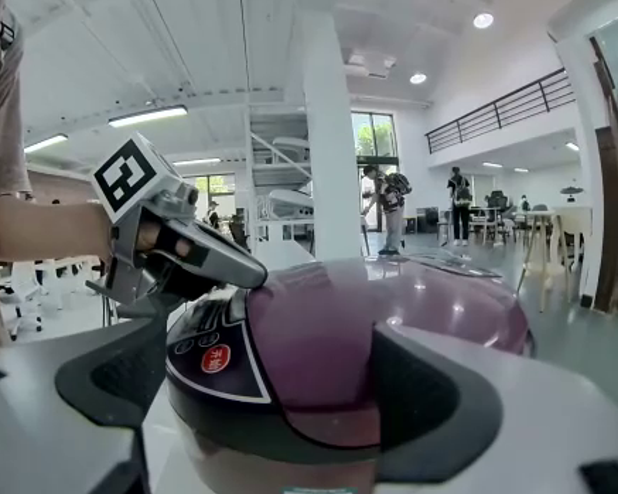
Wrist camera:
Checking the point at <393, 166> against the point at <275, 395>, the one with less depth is the point at <275, 395>.
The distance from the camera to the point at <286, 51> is one hundred eighty-two centimetres.
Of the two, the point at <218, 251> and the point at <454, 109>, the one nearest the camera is the point at <218, 251>.
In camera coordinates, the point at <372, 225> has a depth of seven hundred twenty-five centimetres.
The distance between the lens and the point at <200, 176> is five hundred fifty centimetres.
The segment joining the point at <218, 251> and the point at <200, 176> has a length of six hundred forty-eight centimetres.
